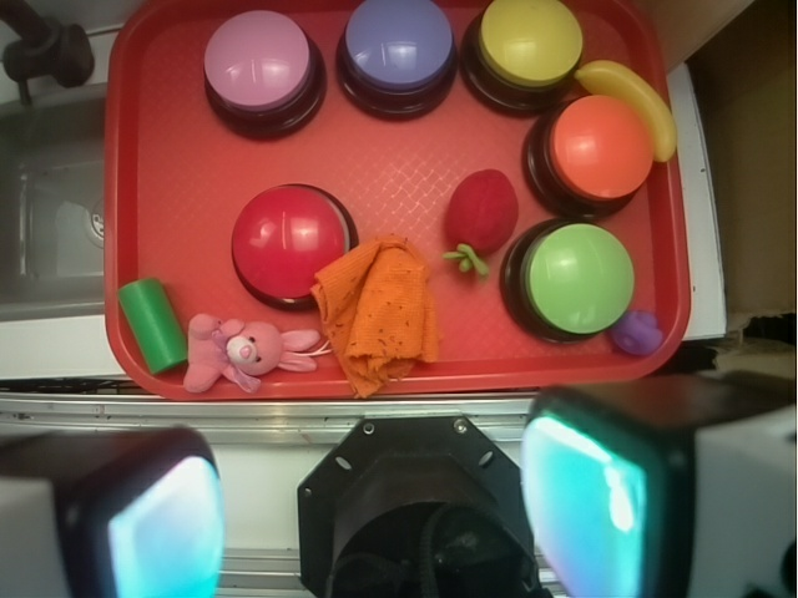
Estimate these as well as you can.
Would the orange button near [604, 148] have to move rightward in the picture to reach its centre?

no

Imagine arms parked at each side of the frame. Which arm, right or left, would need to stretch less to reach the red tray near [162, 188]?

left

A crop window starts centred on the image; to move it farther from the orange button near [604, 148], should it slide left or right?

left

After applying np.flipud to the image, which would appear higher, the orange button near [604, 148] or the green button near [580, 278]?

the green button

